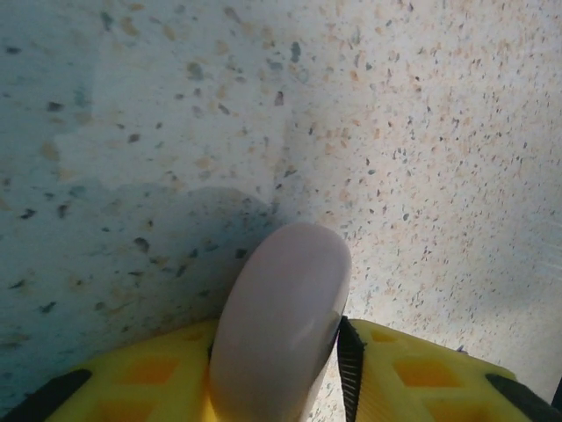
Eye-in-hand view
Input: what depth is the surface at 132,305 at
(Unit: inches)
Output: 3.0 inches
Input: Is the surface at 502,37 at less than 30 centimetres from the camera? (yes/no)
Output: yes
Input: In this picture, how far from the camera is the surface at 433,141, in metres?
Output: 0.132 metres
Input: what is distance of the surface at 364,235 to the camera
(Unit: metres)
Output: 0.120 metres
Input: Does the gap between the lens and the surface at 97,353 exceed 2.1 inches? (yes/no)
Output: yes
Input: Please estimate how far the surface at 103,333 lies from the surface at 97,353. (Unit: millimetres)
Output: 5 millimetres
